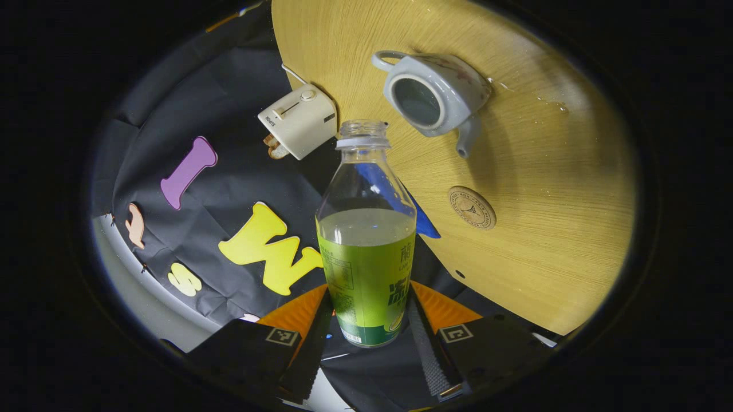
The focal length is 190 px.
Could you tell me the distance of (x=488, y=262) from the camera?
393 millimetres

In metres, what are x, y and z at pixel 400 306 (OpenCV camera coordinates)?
(0.023, 0.074, 0.104)

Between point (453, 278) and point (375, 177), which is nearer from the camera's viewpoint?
point (375, 177)

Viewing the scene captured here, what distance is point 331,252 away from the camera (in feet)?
0.285

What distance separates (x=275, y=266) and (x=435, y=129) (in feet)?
2.108

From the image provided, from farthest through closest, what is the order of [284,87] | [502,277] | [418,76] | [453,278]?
[453,278] → [284,87] → [502,277] → [418,76]

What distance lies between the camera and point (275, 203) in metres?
0.511

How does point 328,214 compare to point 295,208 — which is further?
point 295,208

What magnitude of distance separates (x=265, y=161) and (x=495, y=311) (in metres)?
1.174

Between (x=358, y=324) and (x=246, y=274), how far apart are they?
648mm

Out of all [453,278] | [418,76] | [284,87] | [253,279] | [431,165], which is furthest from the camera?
[453,278]

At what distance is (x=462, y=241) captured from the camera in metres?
0.440

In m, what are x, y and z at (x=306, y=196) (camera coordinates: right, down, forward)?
(-0.183, -0.042, 0.529)

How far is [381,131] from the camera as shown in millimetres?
88

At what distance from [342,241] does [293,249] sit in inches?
21.22

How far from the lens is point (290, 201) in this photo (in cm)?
52.1

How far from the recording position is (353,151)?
88 mm

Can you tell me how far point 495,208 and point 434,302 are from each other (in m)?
0.241

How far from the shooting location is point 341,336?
75.3 centimetres

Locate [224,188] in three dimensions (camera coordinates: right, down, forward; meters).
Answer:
(-0.464, -0.075, 0.457)

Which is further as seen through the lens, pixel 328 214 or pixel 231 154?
pixel 231 154

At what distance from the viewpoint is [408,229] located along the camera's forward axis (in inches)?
3.47

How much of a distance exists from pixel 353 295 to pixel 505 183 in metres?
0.244
